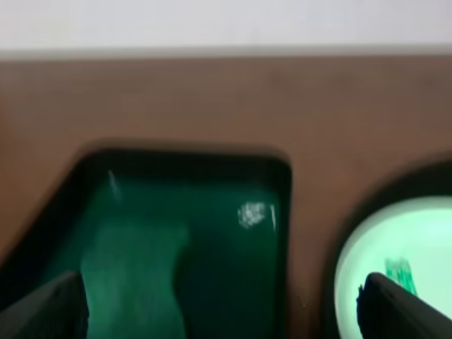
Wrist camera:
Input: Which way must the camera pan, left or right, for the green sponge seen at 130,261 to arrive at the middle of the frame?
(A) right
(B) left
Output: (B) left
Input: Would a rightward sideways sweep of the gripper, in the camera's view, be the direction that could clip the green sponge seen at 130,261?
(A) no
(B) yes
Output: (A) no
